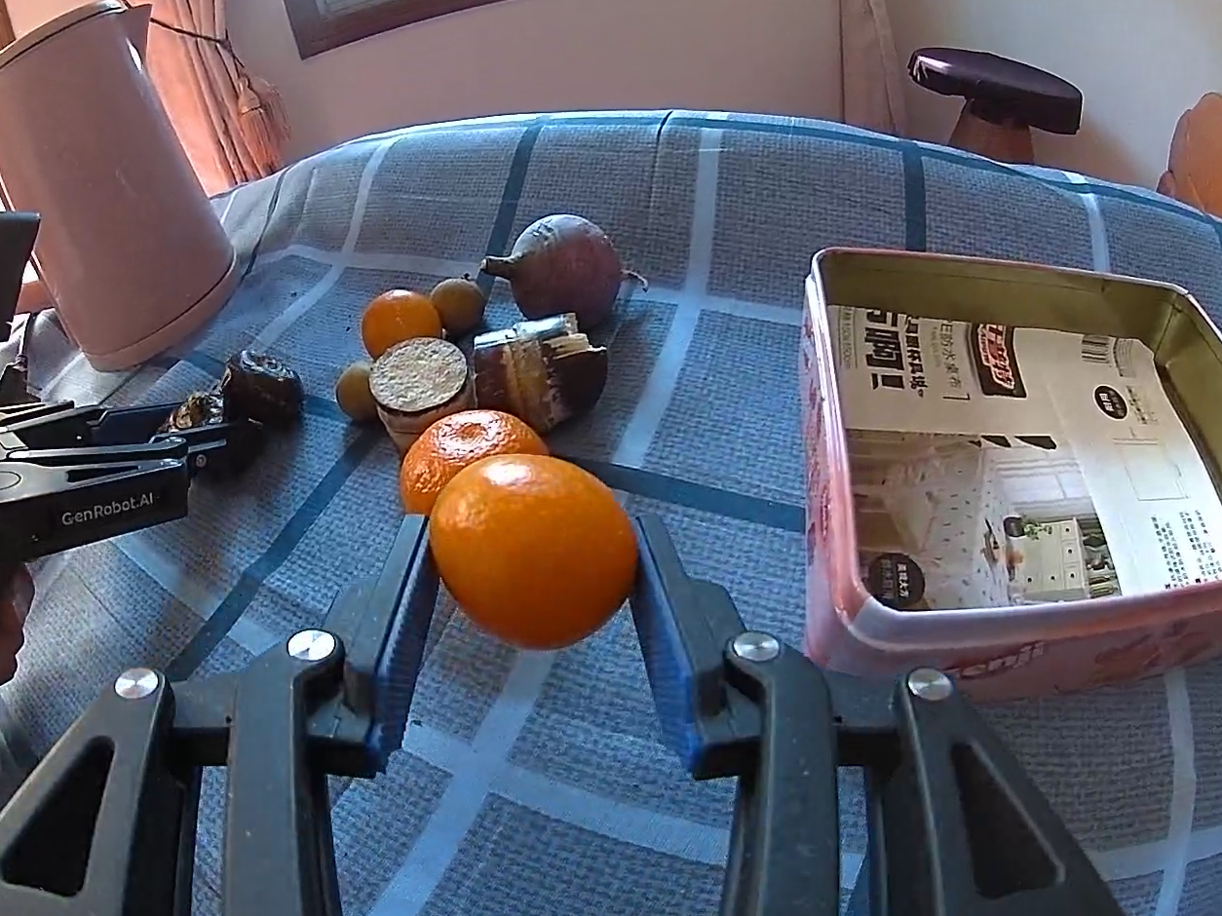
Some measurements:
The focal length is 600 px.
Measured from the camera, the smaller orange @ [463, 438] is 17.7 centimetres away.
Along the camera's viewing axis, the large orange @ [528, 539] is 10.1 centimetres out.
The span of the large orange @ [528, 539] from edge to edge is 3.5 centimetres.
